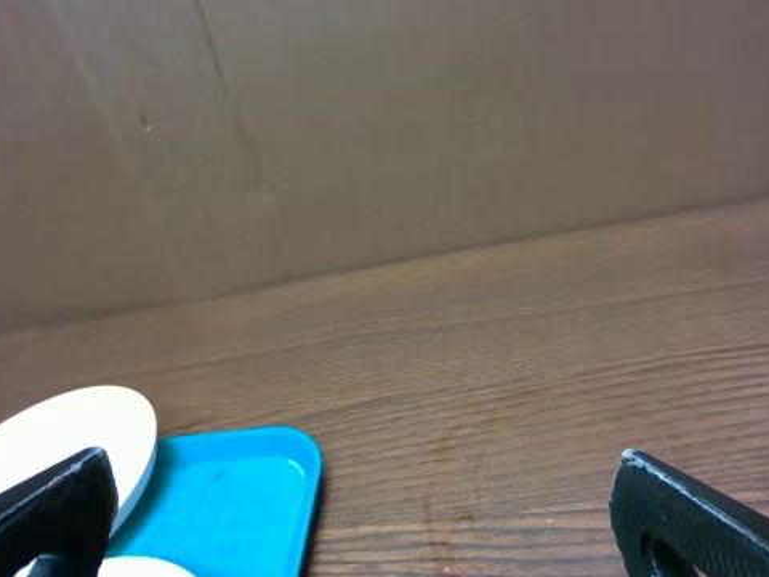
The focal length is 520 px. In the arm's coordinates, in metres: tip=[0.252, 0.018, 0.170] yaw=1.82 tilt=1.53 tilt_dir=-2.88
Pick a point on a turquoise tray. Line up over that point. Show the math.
Turquoise tray: at (221, 518)
Spot straight below the gripper: below the image
Error right in the image ≈ -0.133 m
Error up in the image ≈ 0.158 m
Image right, in the arm's axes = (cos(yaw), sin(yaw)) = (cos(1.82), sin(1.82)) = (-0.247, 0.969)
Image up, in the arm's axes = (-sin(yaw), cos(yaw)) = (-0.969, -0.247)
Move = error right · image right + error up · image up = -0.133 · (-0.247, 0.969) + 0.158 · (-0.969, -0.247) = (-0.120, -0.168) m
Goal = tip + move = (0.252, 0.018) + (-0.120, -0.168) = (0.132, -0.150) m
Distance to move = √((-0.120)² + (-0.168)²) = 0.206 m
Lined up already (within 0.02 m)? 0.206 ≥ 0.02, so no
